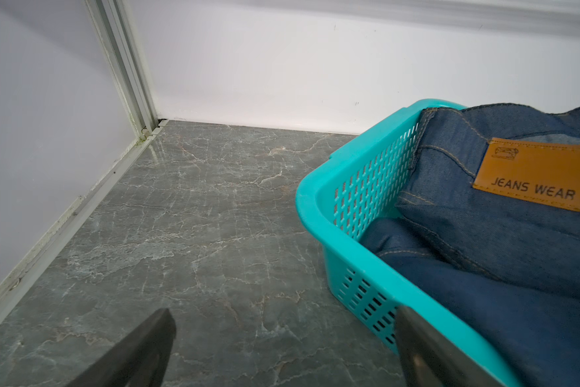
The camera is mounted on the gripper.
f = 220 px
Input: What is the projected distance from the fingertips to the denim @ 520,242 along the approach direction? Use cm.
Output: 5.7 cm in the pointing direction.
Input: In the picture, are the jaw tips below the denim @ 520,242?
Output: Yes.
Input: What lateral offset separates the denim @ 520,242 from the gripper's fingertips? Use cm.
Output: 16.5 cm right.
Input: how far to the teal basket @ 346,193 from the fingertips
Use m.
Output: Around 0.115 m, I'd say.
